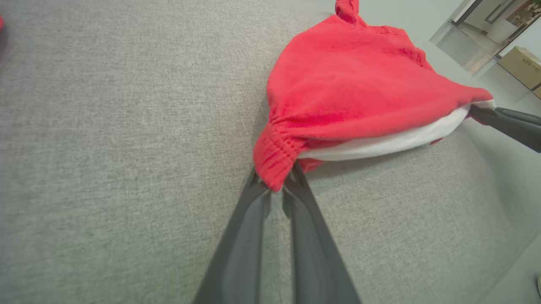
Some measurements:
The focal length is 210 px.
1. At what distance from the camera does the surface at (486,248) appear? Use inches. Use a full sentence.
Along the camera's viewing axis, the surface at (486,248) is 6.8in out.
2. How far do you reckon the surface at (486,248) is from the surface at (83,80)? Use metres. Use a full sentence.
The segment joining the surface at (486,248) and the surface at (83,80) has a length of 0.336m.
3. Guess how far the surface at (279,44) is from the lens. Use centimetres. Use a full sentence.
The range from the camera to the surface at (279,44) is 20.9cm.
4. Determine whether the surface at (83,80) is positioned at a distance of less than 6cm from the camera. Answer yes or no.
No.
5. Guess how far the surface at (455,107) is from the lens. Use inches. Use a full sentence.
From the lens, the surface at (455,107) is about 7.2in away.
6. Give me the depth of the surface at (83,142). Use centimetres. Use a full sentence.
The camera is separated from the surface at (83,142) by 10.3cm.
